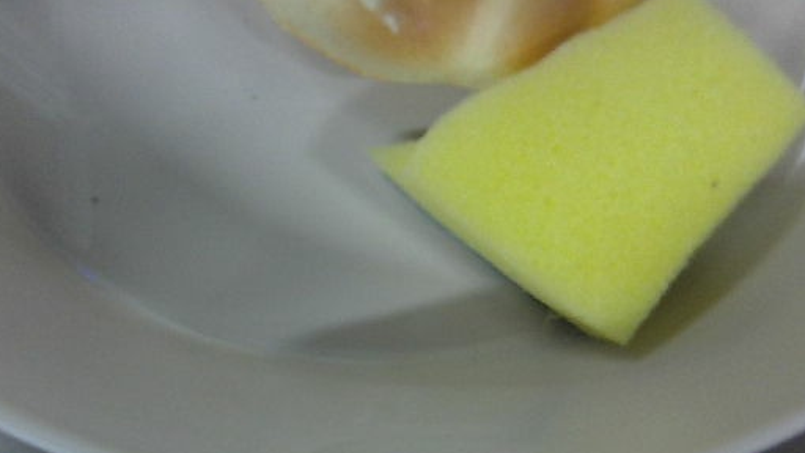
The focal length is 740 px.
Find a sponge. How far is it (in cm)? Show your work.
Pixel: (590, 169)
Endpoints: (489, 260), (703, 0)
Span in pixels = sqrt((703 - 489)^2 + (260 - 0)^2) = 337 px
Real span ≈ 6.5 cm
Distance from the camera = focal length * real span / span in pixels = 740 * 6.5 / 337 = 14.3 cm
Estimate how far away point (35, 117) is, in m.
0.16
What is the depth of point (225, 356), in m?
0.17
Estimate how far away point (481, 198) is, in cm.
14.2
